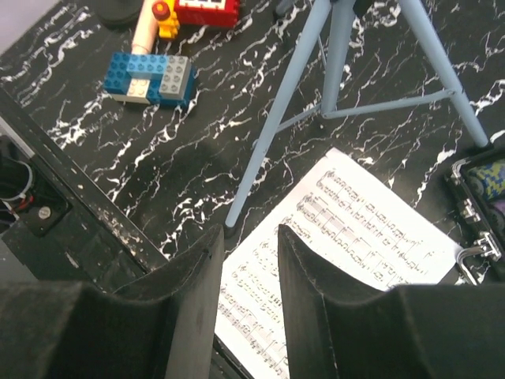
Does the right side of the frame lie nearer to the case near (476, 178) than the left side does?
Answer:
yes
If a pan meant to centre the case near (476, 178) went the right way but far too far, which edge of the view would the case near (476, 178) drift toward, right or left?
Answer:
left
